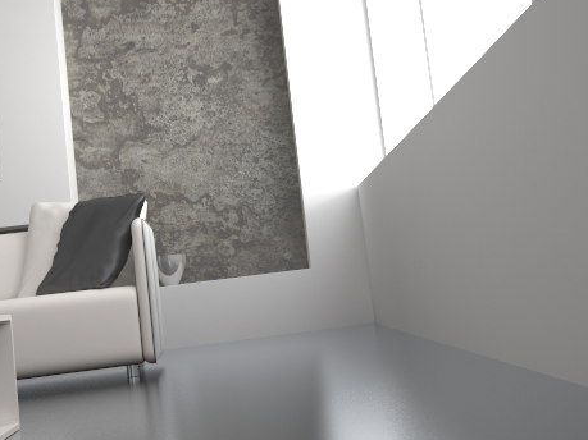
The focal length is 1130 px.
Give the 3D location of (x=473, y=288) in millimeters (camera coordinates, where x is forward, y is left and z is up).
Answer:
(3703, -587, -222)

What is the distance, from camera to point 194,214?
7471 mm

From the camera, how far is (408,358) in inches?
155

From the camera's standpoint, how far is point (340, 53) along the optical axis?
728cm

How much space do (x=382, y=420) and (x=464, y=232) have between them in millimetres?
1437

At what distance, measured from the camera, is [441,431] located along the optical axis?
213 centimetres

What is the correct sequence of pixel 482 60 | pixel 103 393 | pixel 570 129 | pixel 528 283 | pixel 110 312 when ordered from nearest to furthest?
1. pixel 570 129
2. pixel 528 283
3. pixel 482 60
4. pixel 103 393
5. pixel 110 312

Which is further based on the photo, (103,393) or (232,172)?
(232,172)

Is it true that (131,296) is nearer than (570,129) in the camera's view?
No

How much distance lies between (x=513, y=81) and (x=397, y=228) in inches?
105

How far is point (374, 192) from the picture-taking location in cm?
627

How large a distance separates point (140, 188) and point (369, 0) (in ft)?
6.38

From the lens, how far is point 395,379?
10.7 ft

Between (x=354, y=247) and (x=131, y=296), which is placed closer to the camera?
(x=131, y=296)

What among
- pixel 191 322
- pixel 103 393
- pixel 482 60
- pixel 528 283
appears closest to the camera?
pixel 528 283

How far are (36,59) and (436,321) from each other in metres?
3.73

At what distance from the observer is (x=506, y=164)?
118 inches

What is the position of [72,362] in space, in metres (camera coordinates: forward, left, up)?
(4.75, 0.91, -0.58)

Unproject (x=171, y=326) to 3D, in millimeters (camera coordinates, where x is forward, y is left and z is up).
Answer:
(7145, 761, -656)

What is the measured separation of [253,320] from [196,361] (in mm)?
1755

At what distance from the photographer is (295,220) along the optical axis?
7488 millimetres

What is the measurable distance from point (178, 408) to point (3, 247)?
7.99ft

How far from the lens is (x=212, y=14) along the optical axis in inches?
297
